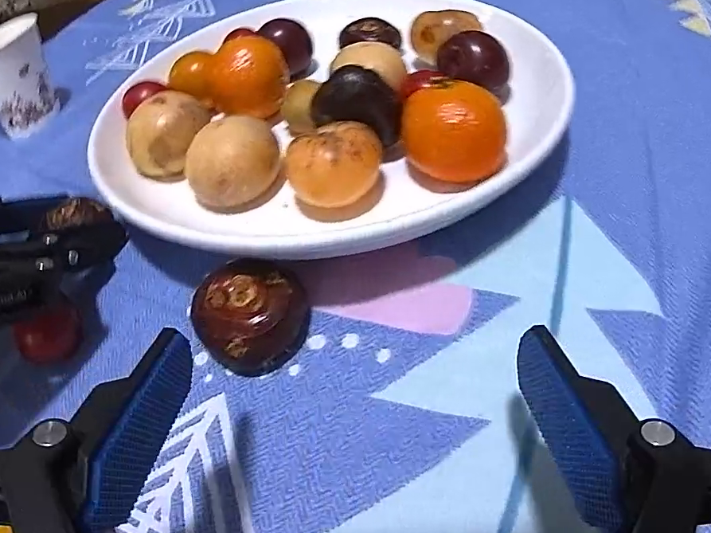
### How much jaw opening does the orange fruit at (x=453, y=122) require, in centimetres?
The orange fruit at (x=453, y=122): about 4.3 cm.

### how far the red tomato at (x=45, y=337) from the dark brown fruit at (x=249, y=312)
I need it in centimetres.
It's about 8.9 cm.

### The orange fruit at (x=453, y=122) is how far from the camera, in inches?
Its depth is about 7.4 in.

